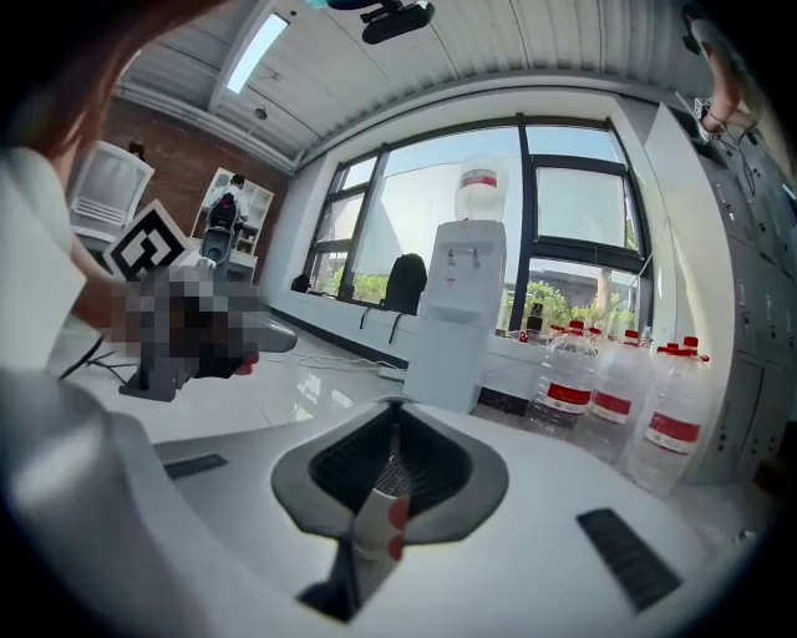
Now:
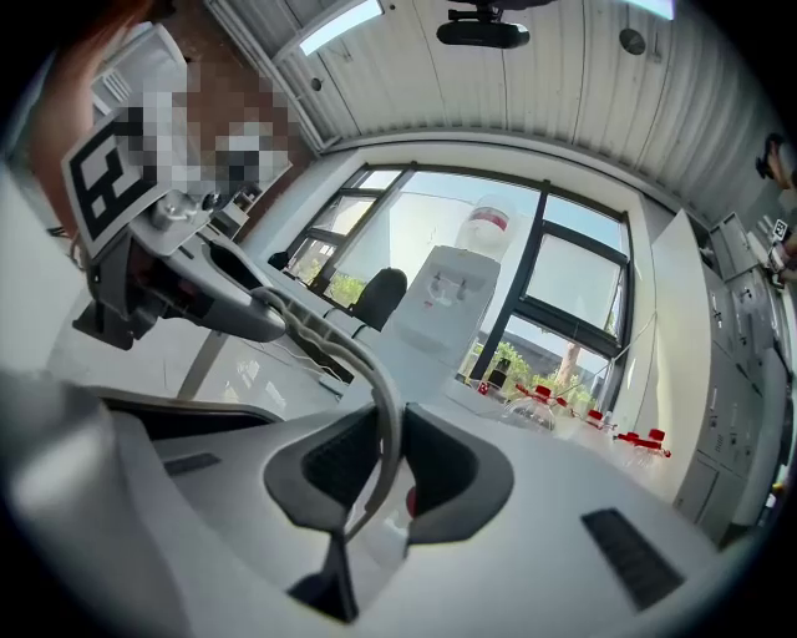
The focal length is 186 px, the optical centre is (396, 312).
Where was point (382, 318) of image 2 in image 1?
[414, 302]
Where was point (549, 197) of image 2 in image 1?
[528, 129]
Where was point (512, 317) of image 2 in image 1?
[532, 260]
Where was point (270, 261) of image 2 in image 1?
[293, 287]
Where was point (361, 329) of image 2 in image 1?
[399, 319]
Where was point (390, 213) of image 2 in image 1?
[383, 202]
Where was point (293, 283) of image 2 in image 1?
[321, 299]
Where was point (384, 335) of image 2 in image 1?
[421, 318]
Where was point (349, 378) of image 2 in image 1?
[404, 364]
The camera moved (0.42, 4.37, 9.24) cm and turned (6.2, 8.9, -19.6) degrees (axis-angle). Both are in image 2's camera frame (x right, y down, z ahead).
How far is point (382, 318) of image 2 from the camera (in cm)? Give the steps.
In image 1: (414, 302)
Lens distortion: small
With the camera's turn undone = (414, 302) rotated by (-6.2, -8.9, 19.6) degrees = (384, 323)
Disparity in y = 323 - 318 = 5 px, too small to triangulate
Depth by eye ≈ 123.7 cm
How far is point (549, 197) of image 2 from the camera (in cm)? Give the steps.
In image 1: (528, 129)
Lens distortion: too large to triangulate
Depth by eye ≈ 140.4 cm
